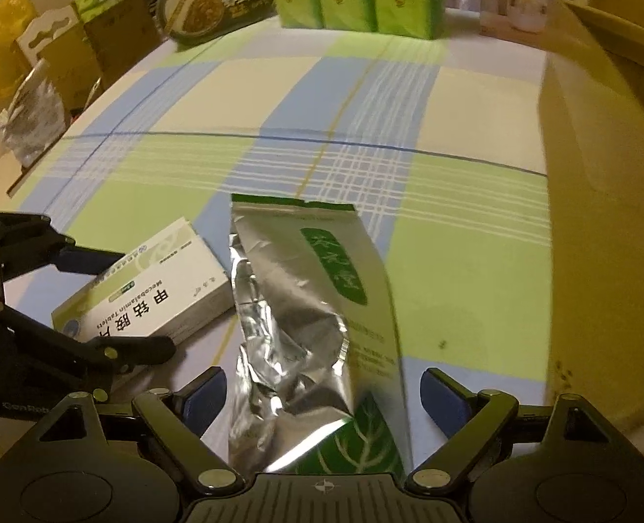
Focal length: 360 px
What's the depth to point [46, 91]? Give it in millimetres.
809
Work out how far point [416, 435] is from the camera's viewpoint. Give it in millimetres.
157
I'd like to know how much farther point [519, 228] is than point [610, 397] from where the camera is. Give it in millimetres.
132
